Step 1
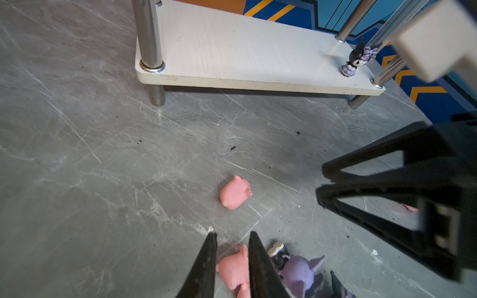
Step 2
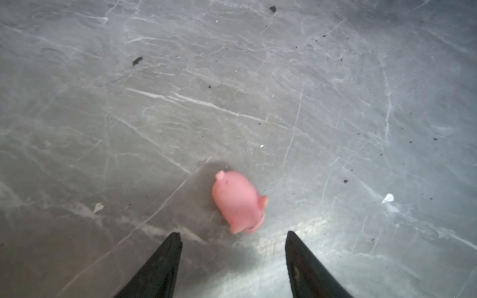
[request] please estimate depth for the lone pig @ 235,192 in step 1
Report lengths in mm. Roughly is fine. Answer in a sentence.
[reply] The distance between the lens and the lone pig @ 235,192 in step 1 is 211 mm.
